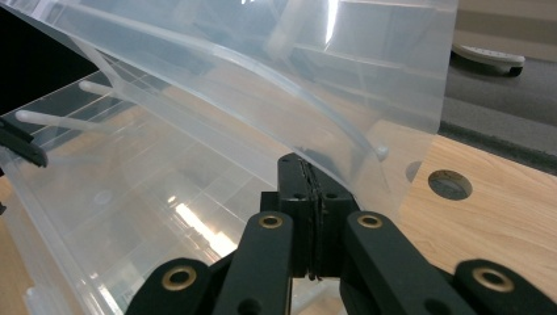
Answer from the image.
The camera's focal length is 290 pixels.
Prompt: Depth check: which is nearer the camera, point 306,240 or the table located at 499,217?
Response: point 306,240

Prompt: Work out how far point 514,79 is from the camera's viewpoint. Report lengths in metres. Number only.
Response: 1.49

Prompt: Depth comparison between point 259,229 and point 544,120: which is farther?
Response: point 544,120

